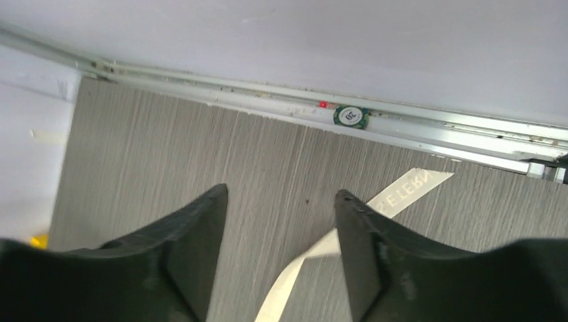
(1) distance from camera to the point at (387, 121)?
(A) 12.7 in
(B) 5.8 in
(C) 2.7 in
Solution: A
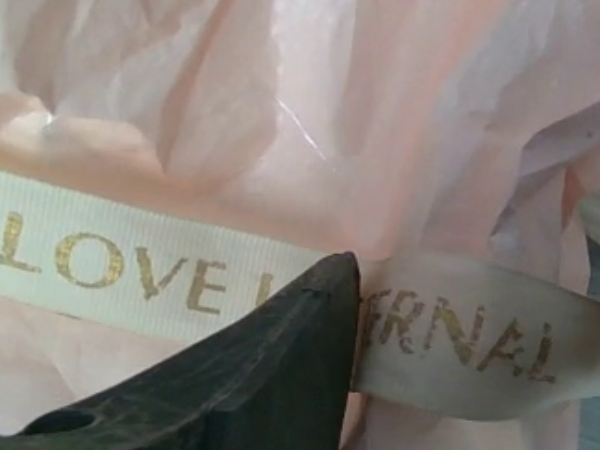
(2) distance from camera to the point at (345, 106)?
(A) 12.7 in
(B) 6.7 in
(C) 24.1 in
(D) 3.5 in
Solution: B
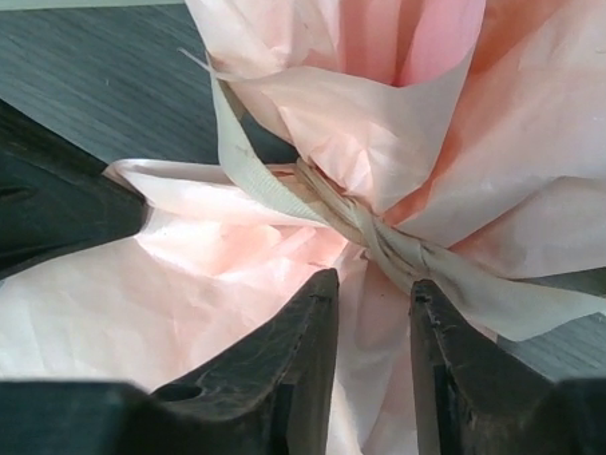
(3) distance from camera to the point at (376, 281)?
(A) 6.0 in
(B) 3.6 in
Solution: A
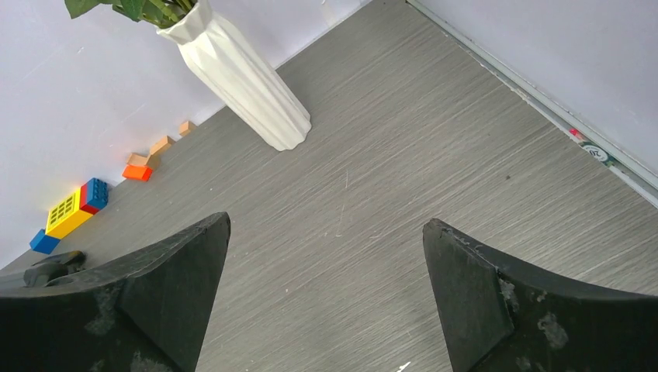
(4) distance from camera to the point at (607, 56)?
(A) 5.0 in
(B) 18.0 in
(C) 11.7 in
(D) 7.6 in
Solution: C
